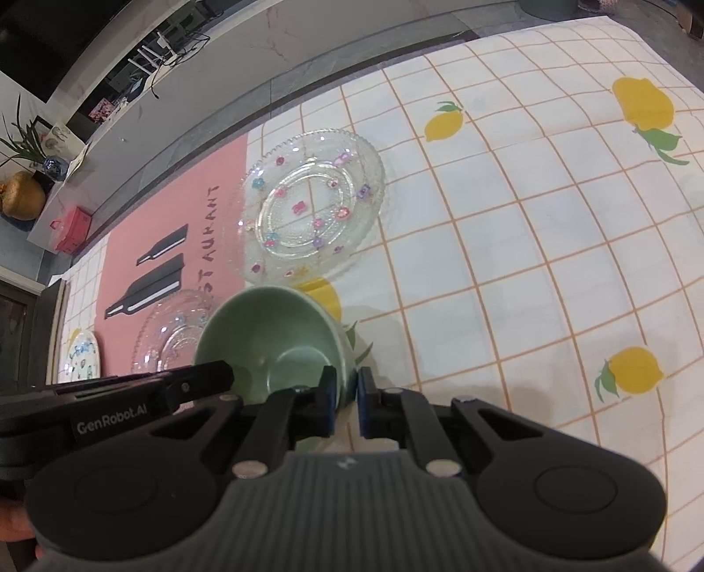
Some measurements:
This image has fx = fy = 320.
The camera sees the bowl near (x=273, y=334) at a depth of 184 mm.
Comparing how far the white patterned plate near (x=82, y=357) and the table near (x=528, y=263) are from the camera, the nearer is the table.
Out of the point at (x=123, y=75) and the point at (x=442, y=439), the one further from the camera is the point at (x=123, y=75).
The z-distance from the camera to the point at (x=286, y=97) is 1034 mm.
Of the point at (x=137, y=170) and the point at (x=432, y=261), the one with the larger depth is the point at (x=137, y=170).
